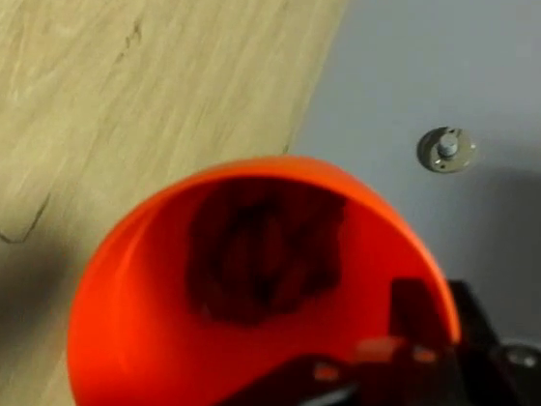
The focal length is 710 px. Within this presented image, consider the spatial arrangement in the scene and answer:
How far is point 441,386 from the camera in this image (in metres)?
0.12

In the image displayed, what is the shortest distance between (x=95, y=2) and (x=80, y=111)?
53mm

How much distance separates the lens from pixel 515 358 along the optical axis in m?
0.12

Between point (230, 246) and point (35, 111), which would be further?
point (35, 111)

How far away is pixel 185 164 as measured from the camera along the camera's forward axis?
1.514ft

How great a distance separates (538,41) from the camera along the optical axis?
0.80 metres

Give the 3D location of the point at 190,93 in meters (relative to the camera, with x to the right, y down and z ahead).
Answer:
(-0.050, -0.068, 0.452)

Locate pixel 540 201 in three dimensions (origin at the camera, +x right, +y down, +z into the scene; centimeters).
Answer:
(28.7, -0.1, 74.9)

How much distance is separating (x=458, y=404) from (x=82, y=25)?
296 mm

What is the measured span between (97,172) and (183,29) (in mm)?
109

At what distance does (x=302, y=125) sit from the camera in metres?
0.65

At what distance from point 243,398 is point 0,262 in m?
0.24

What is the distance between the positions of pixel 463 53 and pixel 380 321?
677mm

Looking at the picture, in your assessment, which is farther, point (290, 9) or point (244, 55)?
point (290, 9)

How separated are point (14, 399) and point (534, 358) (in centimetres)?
28.8

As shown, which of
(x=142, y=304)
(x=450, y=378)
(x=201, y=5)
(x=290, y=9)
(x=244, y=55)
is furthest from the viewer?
(x=290, y=9)

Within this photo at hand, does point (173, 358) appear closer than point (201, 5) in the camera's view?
Yes

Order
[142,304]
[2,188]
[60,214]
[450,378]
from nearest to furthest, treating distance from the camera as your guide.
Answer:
[450,378] < [142,304] < [2,188] < [60,214]

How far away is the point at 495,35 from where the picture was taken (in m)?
0.82

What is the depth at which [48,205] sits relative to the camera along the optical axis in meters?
0.34

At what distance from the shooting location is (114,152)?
1.268 ft

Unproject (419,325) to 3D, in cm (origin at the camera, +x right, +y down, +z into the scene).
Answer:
(3.0, 2.5, 14.1)

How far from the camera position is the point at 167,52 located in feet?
1.38
